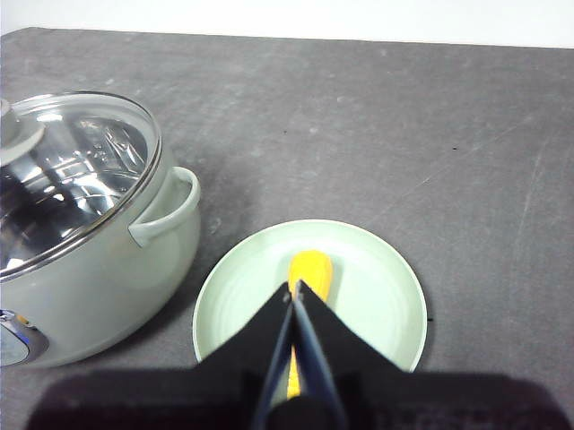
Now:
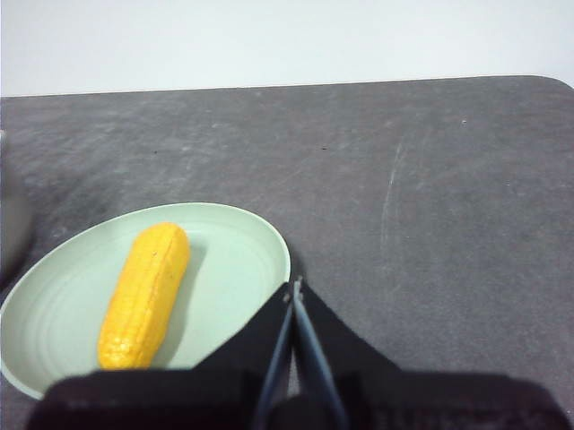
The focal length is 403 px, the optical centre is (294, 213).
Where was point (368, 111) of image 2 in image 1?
[506, 96]
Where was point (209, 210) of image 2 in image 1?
[347, 230]
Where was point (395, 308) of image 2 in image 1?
[517, 369]
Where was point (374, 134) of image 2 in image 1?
[511, 134]
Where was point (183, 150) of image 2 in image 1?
[311, 132]
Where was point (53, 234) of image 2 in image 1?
[211, 224]
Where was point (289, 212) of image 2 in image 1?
[418, 234]
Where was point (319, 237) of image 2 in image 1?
[448, 271]
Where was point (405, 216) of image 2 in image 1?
[537, 259]
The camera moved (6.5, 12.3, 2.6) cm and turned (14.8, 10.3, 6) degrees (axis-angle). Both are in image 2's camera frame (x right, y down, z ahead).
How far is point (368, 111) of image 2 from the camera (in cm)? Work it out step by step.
Same point in image 1: (506, 96)
Lens distortion: small
Corrected for the turn = (506, 96) rotated by (-14.8, -10.3, -6) degrees = (407, 192)
Parallax in y = 192 - 111 = 81 px
Pixels from centre = 192 - 213 = -21 px
Depth = (focal length · move down - pixels from centre · move ahead) / parallax = (403 · 12.3 - (-21) · 2.6) / 81 = (4956.9 - (-54.6)) / 81 = 5011.5 / 81 = 61.9 cm
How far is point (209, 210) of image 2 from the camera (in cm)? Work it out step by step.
Same point in image 1: (347, 230)
Lens distortion: small
Corrected for the turn = (347, 230) rotated by (-14.8, -10.3, -6) degrees = (282, 335)
Parallax in y = 335 - 210 = 125 px
Pixels from centre = 335 - 213 = 122 px
Depth = (focal length · move down - pixels from centre · move ahead) / parallax = (403 · 12.3 - 122 · 2.6) / 125 = (4956.9 - 317.2) / 125 = 4639.7 / 125 = 37.1 cm
